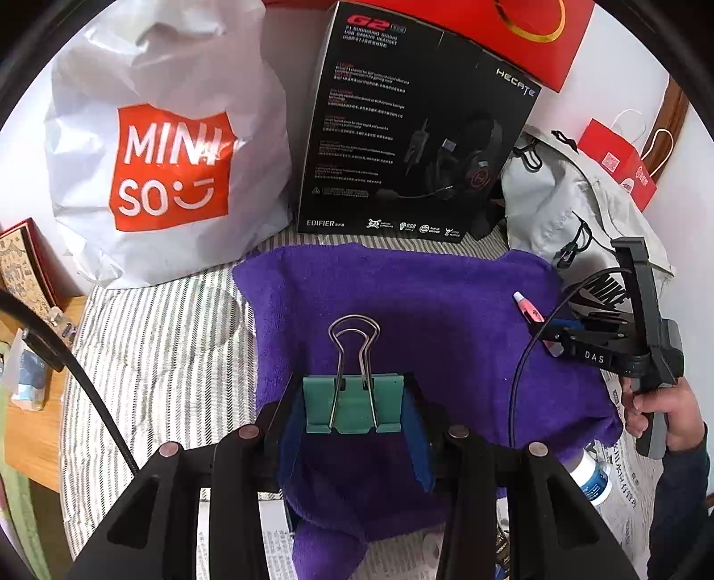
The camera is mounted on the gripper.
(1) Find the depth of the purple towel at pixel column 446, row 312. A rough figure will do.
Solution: Approximately 25 cm.
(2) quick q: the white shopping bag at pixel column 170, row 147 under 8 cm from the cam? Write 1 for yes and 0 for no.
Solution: 0
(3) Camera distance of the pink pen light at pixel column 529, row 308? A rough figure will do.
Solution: Approximately 27 cm.
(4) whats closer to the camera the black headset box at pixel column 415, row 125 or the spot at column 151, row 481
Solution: The spot at column 151, row 481.
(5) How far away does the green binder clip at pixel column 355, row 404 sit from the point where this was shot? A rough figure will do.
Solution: Approximately 11 cm.
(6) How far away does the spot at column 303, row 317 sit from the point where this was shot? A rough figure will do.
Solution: Approximately 21 cm.
